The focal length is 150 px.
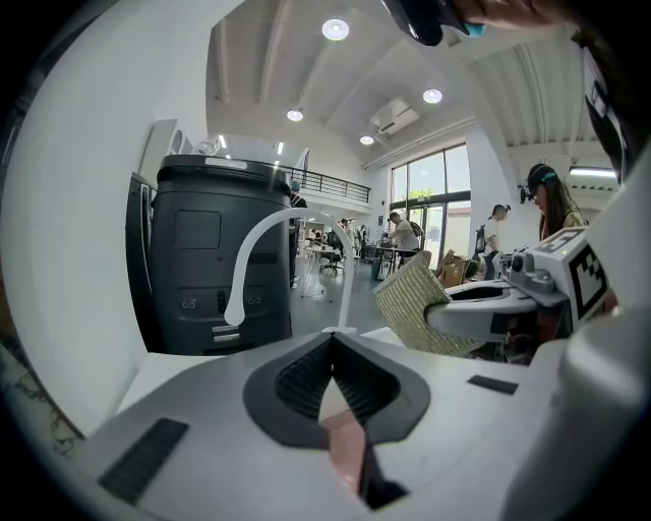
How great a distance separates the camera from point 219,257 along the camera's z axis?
45.3 cm

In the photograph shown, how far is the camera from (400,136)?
14.070 feet

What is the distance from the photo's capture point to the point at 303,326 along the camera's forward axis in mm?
1465

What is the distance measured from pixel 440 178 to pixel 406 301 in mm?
5717

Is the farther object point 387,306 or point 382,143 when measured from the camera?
point 382,143

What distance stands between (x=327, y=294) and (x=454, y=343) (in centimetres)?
228.7

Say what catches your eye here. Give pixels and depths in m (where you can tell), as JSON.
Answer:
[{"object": "scrubber", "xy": [407, 311], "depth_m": 0.147}, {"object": "pink plate", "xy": [348, 450]}]

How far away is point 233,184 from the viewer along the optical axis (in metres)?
0.446

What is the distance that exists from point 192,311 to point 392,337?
27.36 inches

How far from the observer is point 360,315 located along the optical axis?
6.149ft

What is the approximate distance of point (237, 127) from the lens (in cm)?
370.0

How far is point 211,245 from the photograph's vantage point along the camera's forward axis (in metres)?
0.434

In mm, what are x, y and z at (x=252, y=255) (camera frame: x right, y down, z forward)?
(-275, -5, 520)

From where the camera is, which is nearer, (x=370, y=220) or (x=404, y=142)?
(x=404, y=142)

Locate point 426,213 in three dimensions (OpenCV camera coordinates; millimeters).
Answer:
(3406, -1540, 4696)

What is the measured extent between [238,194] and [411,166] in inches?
264.55

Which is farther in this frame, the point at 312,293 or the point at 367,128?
the point at 367,128

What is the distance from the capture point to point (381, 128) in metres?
4.118
